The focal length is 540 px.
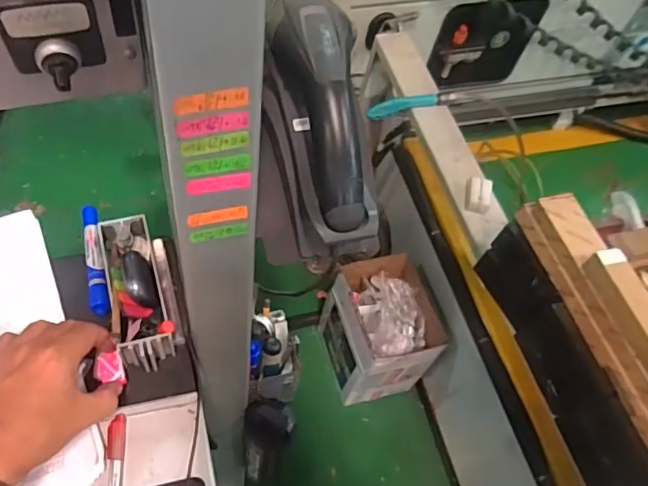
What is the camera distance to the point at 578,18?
178.1cm

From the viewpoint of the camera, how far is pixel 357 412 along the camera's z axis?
160.6 centimetres

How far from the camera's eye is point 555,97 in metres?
2.183

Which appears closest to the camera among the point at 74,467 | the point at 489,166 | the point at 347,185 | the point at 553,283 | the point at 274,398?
the point at 347,185

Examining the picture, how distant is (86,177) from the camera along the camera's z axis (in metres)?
1.942

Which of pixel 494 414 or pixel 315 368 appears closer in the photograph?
pixel 494 414

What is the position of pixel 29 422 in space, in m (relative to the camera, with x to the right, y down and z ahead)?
(-0.220, 0.135, 0.377)

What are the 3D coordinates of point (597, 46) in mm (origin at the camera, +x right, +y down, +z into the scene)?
(888, -649, 1939)

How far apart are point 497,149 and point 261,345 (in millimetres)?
1657

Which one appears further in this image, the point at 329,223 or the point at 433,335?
the point at 433,335

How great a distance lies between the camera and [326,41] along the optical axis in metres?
0.392

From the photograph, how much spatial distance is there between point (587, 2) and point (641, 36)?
0.379 m

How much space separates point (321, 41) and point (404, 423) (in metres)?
1.452

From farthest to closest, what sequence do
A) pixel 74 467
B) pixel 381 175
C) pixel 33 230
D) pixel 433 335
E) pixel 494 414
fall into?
pixel 381 175 → pixel 433 335 → pixel 494 414 → pixel 33 230 → pixel 74 467

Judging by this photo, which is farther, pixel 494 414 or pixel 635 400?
pixel 494 414

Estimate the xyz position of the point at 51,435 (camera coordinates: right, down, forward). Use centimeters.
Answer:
(-21.0, 14.8, 38.9)

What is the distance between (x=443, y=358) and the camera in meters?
1.460

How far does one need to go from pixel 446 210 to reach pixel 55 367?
944mm

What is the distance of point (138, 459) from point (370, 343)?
0.914m

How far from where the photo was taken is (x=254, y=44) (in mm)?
288

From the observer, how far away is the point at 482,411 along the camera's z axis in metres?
1.283

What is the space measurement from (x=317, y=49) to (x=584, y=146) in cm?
244.7

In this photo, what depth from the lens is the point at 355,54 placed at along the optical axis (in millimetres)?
1585
